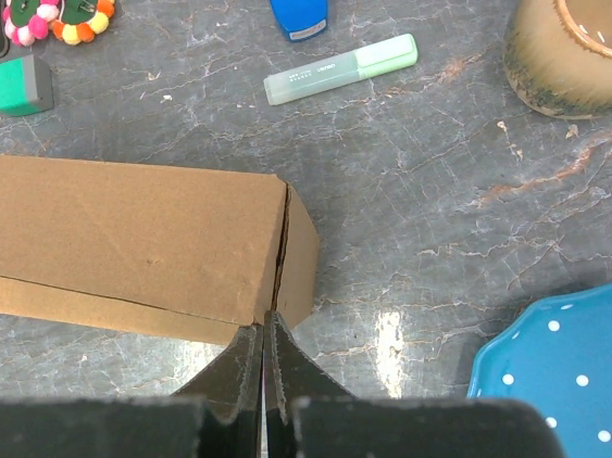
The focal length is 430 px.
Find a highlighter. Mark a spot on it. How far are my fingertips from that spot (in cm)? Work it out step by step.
Where the fingertips would meet: at (264, 320), depth ≈ 14.9 cm
Highlighter: at (391, 54), depth ≈ 31.5 cm
Ahead = object depth - fingertip depth = 31.5 - 14.9 = 16.6 cm
Right of the fingertips ≈ 9.3 cm
Down from the fingertips ≈ -17.5 cm
Distance = √(ahead² + right² + down²) = √(16.6² + 9.3² + (-17.5)²) = 25.9 cm
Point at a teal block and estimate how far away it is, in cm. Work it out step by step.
Position in the image: (19, 84)
Edges: (16, 59), (22, 115)
Apparent size = √((22 - 16)² + (115 - 59)²) = 56 px
True size ≈ 4.7 cm
Distance = focal length × true size / apparent size = 430 × 4.7 / 56 = 36.1 cm
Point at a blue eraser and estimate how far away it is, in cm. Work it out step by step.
Position in the image: (301, 18)
Edges: (277, 20), (326, 20)
Apparent size = 326 - 277 = 49 px
True size ≈ 3.8 cm
Distance = focal length × true size / apparent size = 430 × 3.8 / 49 = 33.3 cm
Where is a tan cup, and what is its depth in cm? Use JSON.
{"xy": [562, 42], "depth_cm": 23.3}
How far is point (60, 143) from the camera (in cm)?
37.7
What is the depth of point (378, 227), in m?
0.32
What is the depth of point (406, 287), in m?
0.32
